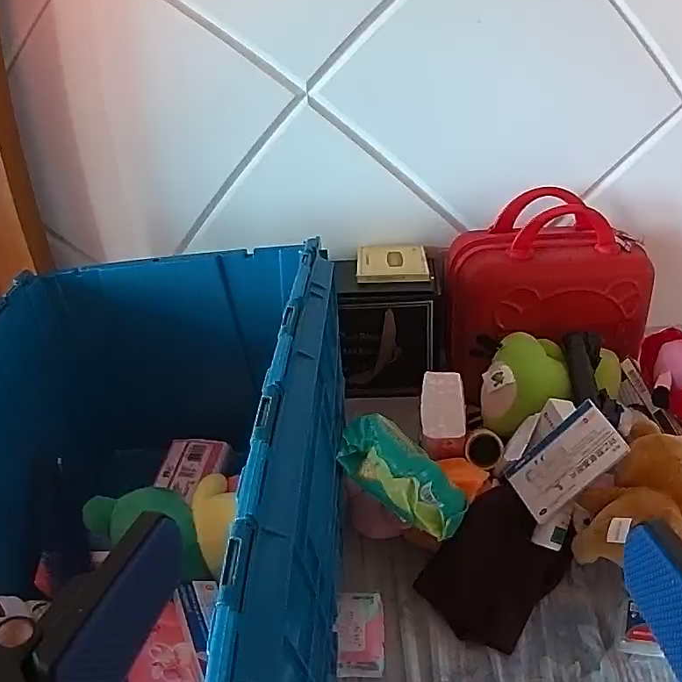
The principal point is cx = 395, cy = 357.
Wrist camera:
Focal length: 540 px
What would the coordinates of the green packet be in the camera's reference frame (x right, y up, z backward), in centimeters?

(-1.9, -8.6, -52.0)

Determine the 3D coordinates of the green plush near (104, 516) in the camera frame, defined as x right, y up, z backward, and express them in centimeters.

(-28.2, -14.6, -45.0)

